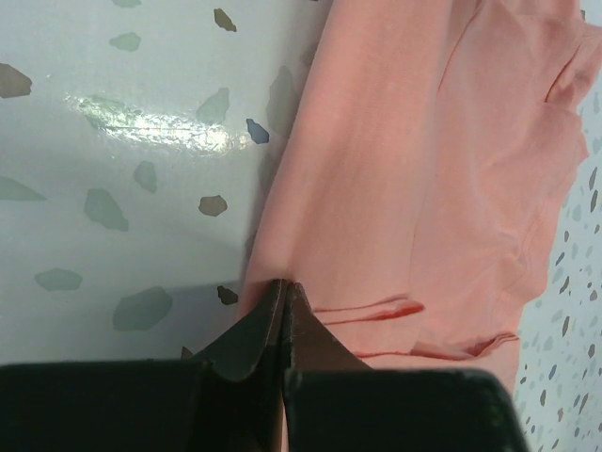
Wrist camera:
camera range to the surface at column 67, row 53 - 100 mm
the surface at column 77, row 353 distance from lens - 115 mm
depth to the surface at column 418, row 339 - 206 mm
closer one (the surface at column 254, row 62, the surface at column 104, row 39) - the surface at column 104, row 39
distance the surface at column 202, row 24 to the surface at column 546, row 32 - 210 mm
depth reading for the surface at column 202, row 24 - 118 mm
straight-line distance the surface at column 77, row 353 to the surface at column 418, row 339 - 165 mm
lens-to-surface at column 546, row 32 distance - 218 mm
